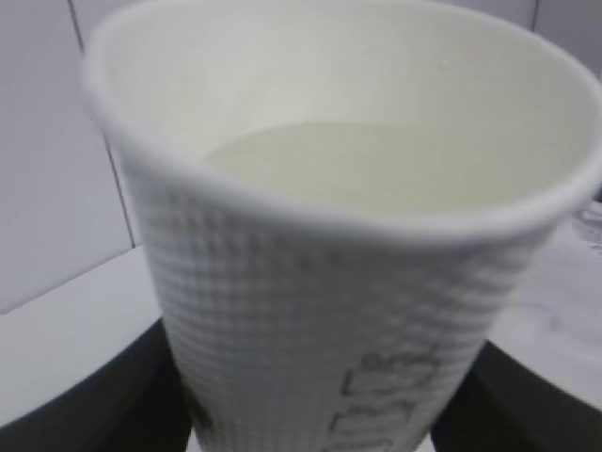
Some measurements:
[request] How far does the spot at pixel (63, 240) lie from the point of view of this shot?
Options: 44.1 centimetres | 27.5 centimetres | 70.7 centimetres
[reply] 44.1 centimetres
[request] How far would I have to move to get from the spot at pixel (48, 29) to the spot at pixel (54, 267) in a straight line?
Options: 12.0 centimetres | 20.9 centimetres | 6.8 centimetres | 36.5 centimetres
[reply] 20.9 centimetres
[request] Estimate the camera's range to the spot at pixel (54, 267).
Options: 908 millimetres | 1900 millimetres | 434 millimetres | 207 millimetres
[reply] 434 millimetres
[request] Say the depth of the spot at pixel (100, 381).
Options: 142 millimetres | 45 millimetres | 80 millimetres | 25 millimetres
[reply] 80 millimetres
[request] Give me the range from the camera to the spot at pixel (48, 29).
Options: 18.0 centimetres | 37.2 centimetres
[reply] 37.2 centimetres
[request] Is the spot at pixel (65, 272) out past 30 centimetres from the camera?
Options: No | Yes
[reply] Yes
